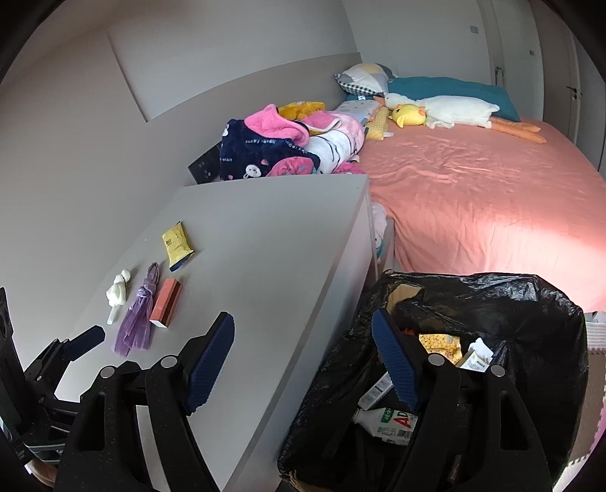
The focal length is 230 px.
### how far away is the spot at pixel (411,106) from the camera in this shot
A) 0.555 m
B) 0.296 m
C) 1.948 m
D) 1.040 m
D) 1.040 m

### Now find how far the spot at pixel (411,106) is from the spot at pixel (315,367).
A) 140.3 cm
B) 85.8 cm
A) 140.3 cm

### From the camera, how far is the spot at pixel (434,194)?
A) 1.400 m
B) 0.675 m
B) 0.675 m

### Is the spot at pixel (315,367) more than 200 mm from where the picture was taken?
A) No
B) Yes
B) Yes

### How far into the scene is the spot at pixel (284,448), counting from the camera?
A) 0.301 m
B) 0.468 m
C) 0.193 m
C) 0.193 m

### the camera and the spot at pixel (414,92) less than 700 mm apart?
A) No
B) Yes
A) No

